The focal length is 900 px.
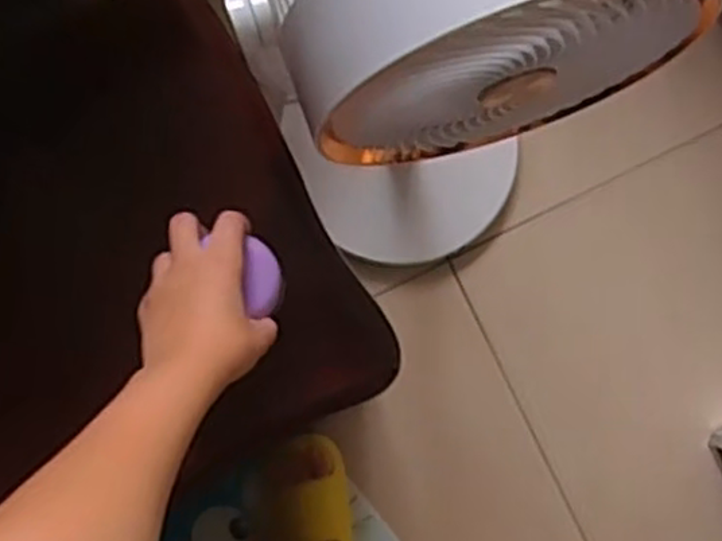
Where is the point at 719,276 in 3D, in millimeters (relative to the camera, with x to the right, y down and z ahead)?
(542, 9, 1302)

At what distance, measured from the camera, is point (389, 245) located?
4.156 ft

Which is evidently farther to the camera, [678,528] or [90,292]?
[678,528]

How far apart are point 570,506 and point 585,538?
0.172 ft

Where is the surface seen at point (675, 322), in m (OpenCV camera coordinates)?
(0.476, 0.079, 1.310)

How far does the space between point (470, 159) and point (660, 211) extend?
0.996 feet

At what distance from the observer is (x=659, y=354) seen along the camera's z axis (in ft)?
4.31

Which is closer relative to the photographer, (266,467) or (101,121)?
(101,121)

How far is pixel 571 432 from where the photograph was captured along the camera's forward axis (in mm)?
1318

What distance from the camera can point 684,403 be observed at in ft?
4.29

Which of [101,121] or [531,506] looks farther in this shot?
[531,506]

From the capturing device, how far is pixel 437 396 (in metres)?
1.29

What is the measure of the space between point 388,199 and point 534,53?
724 millimetres

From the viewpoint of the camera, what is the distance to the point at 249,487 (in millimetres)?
1265

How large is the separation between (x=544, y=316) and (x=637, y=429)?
0.732 feet

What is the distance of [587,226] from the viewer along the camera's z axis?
129.5 centimetres

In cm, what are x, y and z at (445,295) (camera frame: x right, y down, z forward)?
(12.5, 3.6, 128.6)

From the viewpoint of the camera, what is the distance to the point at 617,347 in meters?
1.32

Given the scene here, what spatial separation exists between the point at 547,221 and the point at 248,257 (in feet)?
2.46

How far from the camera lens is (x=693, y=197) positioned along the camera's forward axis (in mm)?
1293

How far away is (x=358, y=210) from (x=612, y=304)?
0.41 metres
